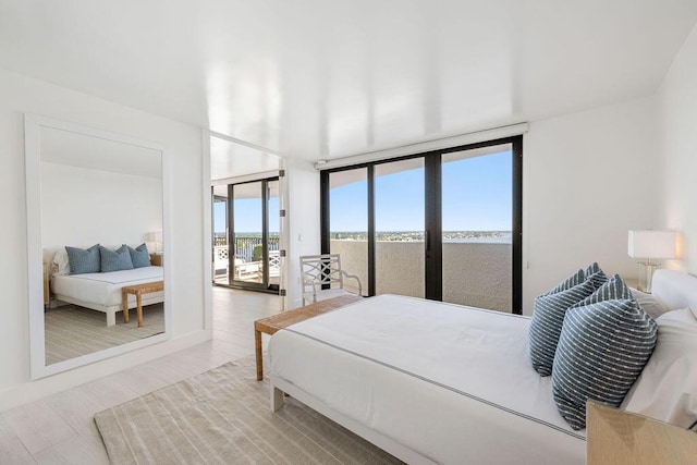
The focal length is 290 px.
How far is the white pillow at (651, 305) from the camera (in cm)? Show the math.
Edges: (630, 287), (660, 315)
Actual size ~ 18.7 cm
Size in pixels = sqrt((660 - 630)**2 + (315 - 287)**2) = 41 px
Depth = focal length * actual size / size in pixels = 290 * 18.7 / 41 = 132.3 cm
